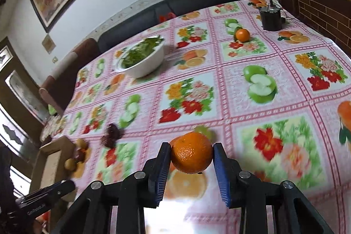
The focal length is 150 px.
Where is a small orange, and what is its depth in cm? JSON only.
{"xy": [192, 156], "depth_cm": 10.6}
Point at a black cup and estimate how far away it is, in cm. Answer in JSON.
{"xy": [271, 19], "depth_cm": 28.0}
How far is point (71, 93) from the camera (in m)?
1.170
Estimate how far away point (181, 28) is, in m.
0.424
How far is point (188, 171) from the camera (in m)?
0.108
